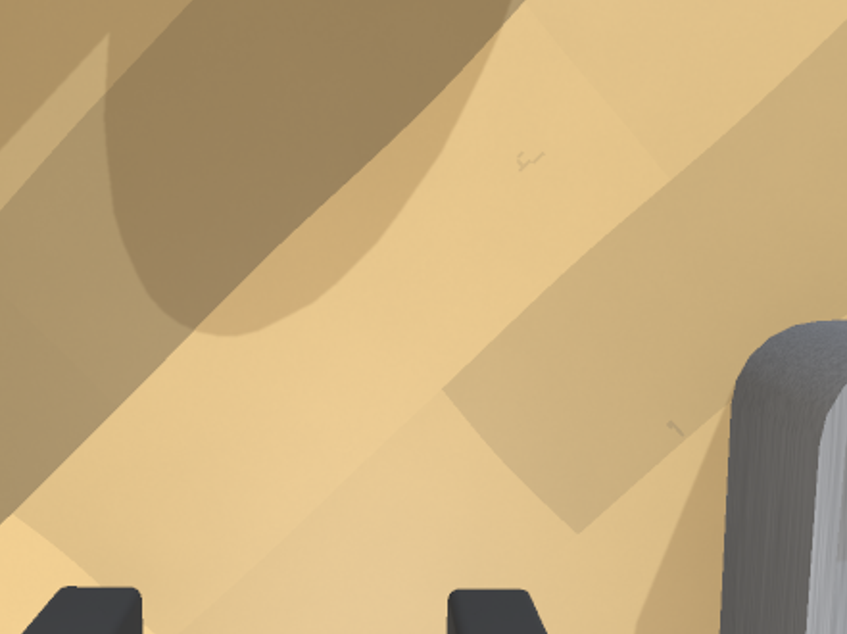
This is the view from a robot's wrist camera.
Q1. whats the distance to point x=33, y=48 from the gripper fingers
In cm, please. Roughly is fine. Digits only.
A1. 10

Q2. I want to know the distance between the gripper fingertips and point x=794, y=285. In cm, please. Roughly is fine. Digits only.
A2. 10

